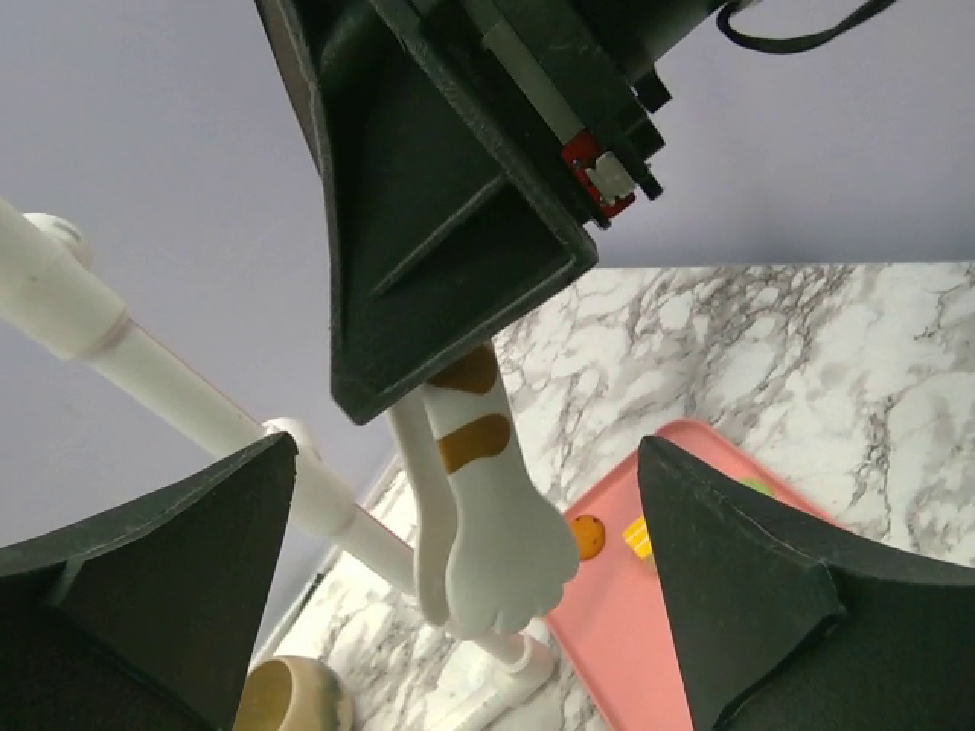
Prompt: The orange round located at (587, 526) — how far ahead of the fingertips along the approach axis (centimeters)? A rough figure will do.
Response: Roughly 16 centimeters ahead of the tips.

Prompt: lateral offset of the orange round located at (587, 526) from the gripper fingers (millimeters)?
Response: 93 millimeters to the right, more or less.

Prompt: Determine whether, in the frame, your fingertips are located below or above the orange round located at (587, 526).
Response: The fingertips appear above the orange round located at (587, 526) in the frame.

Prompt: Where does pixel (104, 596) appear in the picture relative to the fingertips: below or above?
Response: In the picture, pixel (104, 596) is below the fingertips.

